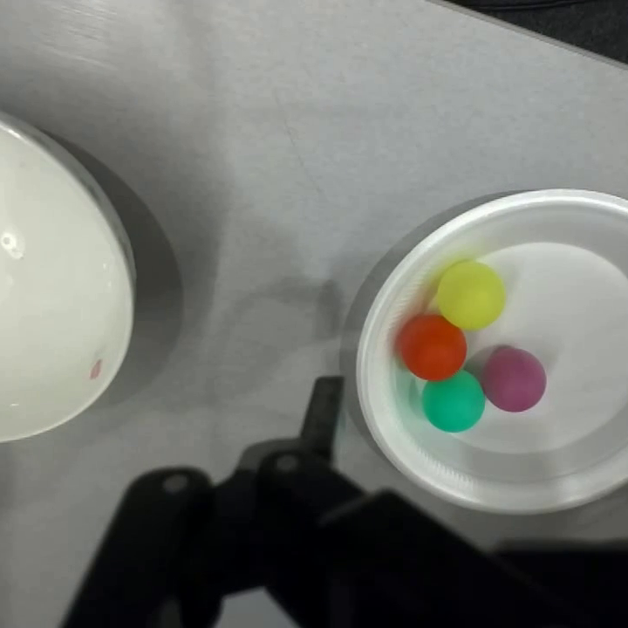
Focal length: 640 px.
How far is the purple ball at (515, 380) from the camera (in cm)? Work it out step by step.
Physical span: about 3.9 cm
Endpoints: (484, 365), (543, 394)
Apparent span = sqrt((543 - 484)^2 + (394 - 365)^2) = 66 px
Depth = focal length * physical span / apparent span = 640 * 3.9 / 66 = 37.8 cm
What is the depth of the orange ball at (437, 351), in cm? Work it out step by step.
Physical span: about 4.1 cm
Endpoints: (403, 327), (459, 368)
Apparent span = sqrt((459 - 403)^2 + (368 - 327)^2) = 69 px
Depth = focal length * physical span / apparent span = 640 * 4.1 / 69 = 38.0 cm
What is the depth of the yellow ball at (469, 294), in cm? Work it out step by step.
Physical span: about 4.1 cm
Endpoints: (443, 274), (498, 316)
Apparent span = sqrt((498 - 443)^2 + (316 - 274)^2) = 69 px
Depth = focal length * physical span / apparent span = 640 * 4.1 / 69 = 38.0 cm
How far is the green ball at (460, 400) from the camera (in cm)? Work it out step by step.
Physical span: about 3.7 cm
Endpoints: (425, 414), (482, 393)
Apparent span = sqrt((482 - 425)^2 + (414 - 393)^2) = 61 px
Depth = focal length * physical span / apparent span = 640 * 3.7 / 61 = 38.8 cm
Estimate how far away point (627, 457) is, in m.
0.436
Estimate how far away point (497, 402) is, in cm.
39.4
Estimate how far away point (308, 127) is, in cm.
34.9
